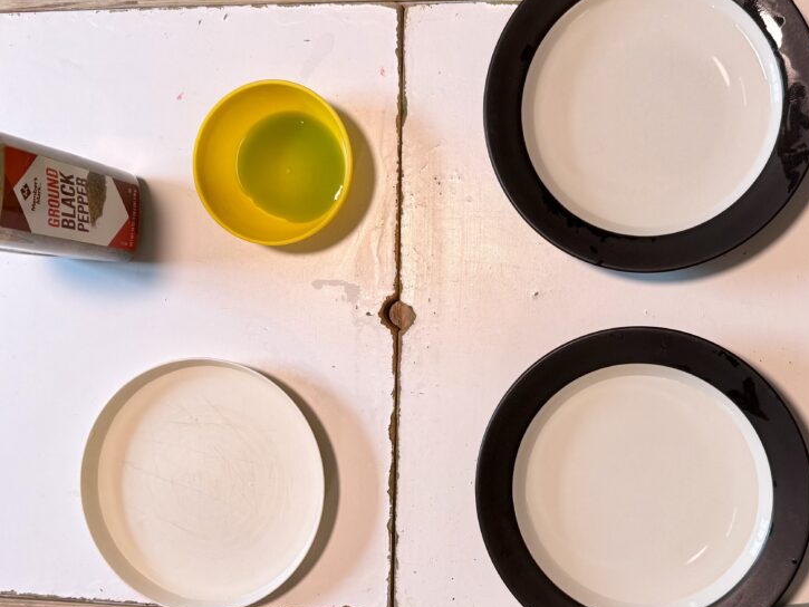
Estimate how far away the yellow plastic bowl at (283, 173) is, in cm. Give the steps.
Edges: (272, 80), (272, 247)
Real size: about 17.4 cm
Apparent size = 247 - 80 = 167 px
Focal length: about 770 px
Distance = focal length * real size / apparent size = 770 * 17.4 / 167 = 80.2 cm
